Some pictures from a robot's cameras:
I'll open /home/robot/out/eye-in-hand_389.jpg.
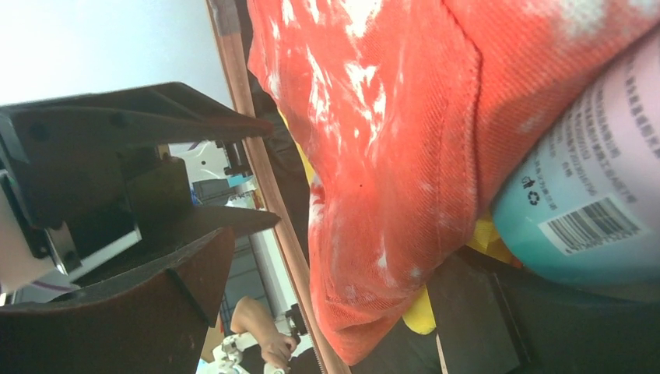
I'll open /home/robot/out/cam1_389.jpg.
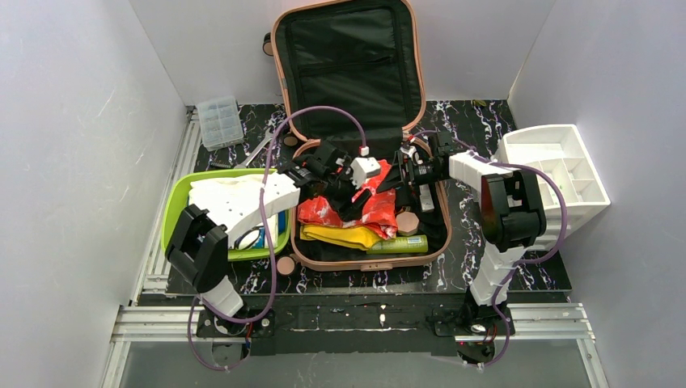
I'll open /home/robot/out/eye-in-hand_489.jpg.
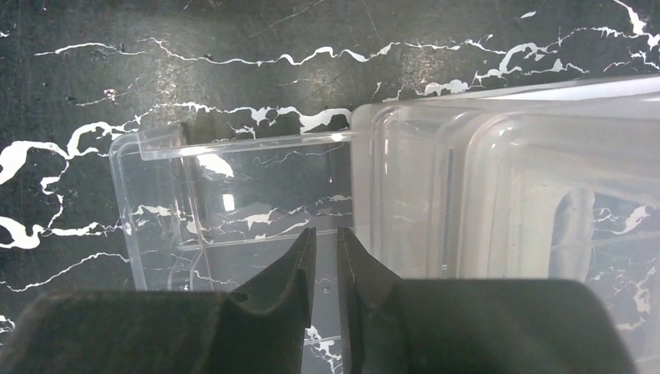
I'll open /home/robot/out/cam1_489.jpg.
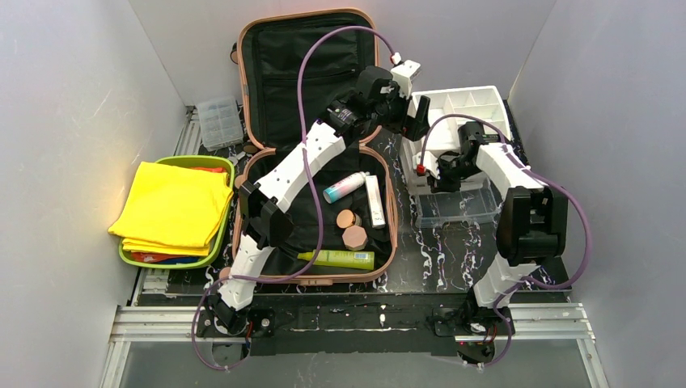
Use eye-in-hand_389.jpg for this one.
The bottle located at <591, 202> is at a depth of six centimetres.
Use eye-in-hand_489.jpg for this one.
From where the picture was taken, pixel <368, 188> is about twenty-two centimetres away.
